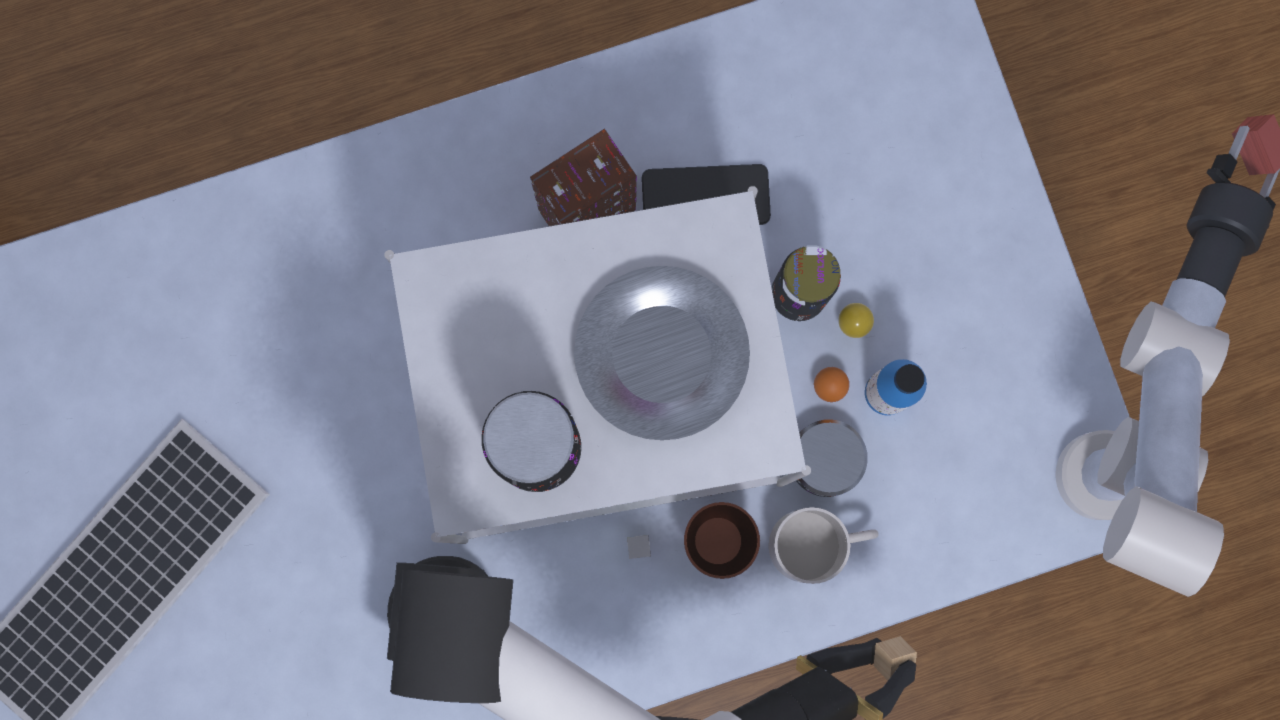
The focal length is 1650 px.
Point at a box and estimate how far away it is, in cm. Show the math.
Location: (586, 183)
Edge pixels: (544, 218), (628, 163)
Size in the image = sqrt((628 - 544)^2 + (218 - 163)^2) = 100 px
Actual size ≈ 11.2 cm
Depth = focal length * actual size / size in the image = 1650 * 11.2 / 100 = 184.8 cm
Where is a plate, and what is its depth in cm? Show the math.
Location: (662, 353)
Edge pixels: (600, 291), (723, 414)
Size in the image = sqrt((723 - 600)^2 + (414 - 291)^2) = 174 px
Actual size ≈ 16.7 cm
Depth = focal length * actual size / size in the image = 1650 * 16.7 / 174 = 158.4 cm
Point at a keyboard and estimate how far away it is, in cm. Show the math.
Location: (122, 575)
Edge pixels: (72, 542), (159, 619)
Size in the image = sqrt((159 - 72)^2 + (619 - 542)^2) = 116 px
Actual size ≈ 13.1 cm
Depth = focal length * actual size / size in the image = 1650 * 13.1 / 116 = 186.3 cm
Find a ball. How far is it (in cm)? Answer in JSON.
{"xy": [856, 320], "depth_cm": 183.2}
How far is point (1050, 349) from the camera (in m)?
1.870
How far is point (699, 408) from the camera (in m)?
1.573
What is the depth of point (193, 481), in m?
1.829
